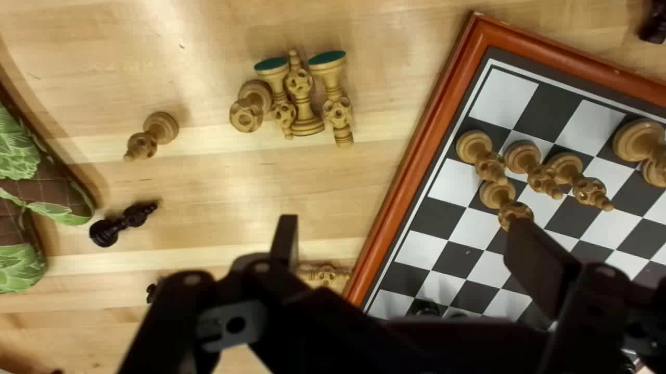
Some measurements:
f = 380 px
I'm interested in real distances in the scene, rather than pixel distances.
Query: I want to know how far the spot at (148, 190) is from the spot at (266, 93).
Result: 15.8 cm
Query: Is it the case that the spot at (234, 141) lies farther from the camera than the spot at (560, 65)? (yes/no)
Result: yes
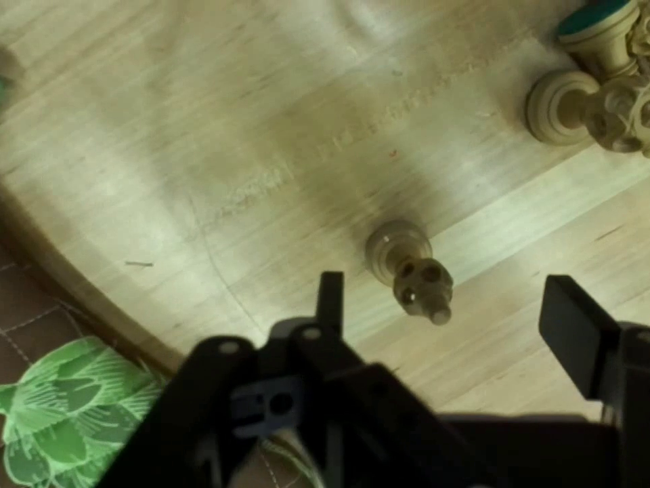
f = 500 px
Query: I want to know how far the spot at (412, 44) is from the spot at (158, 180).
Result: 11.4 cm
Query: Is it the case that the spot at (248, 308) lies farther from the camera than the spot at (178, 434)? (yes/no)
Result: yes
